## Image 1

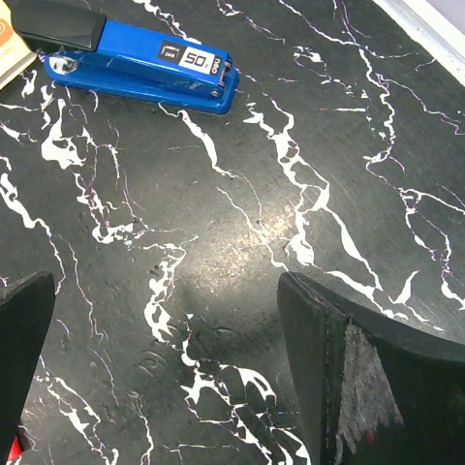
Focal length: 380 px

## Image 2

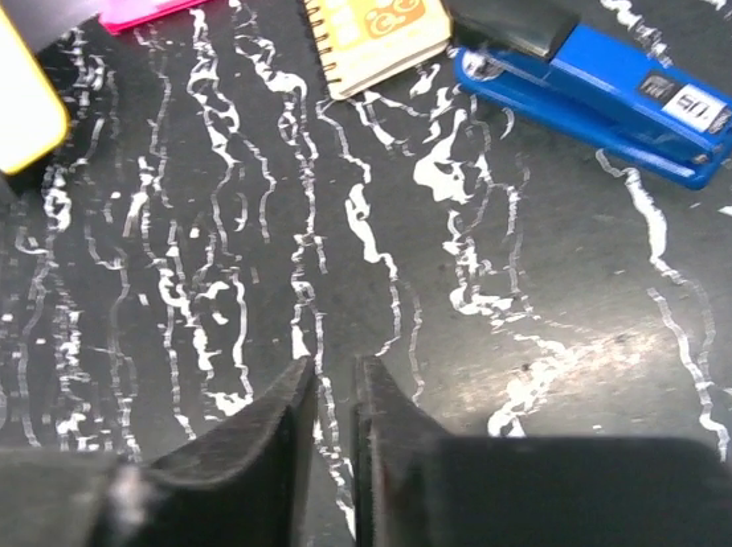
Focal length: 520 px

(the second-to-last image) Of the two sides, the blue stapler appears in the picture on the left.
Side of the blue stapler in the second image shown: right.
